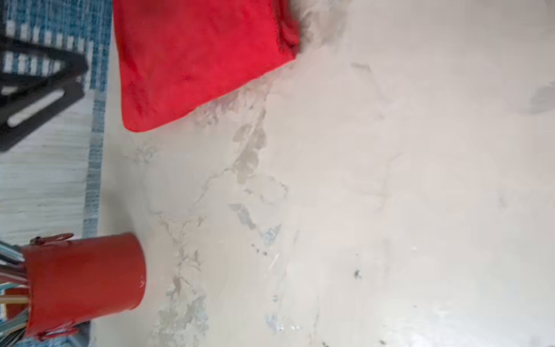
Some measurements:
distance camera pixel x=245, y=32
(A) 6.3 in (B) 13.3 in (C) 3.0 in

B

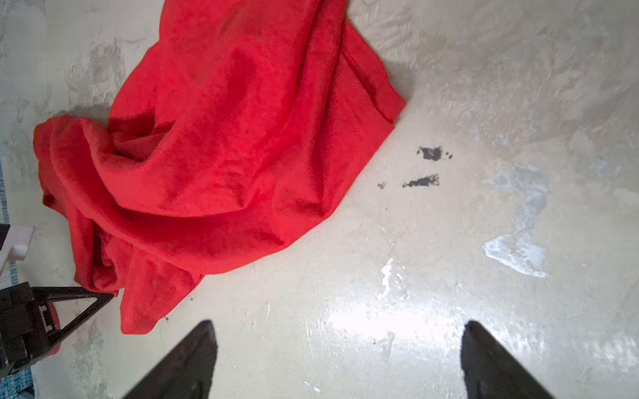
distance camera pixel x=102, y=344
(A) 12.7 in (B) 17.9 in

B

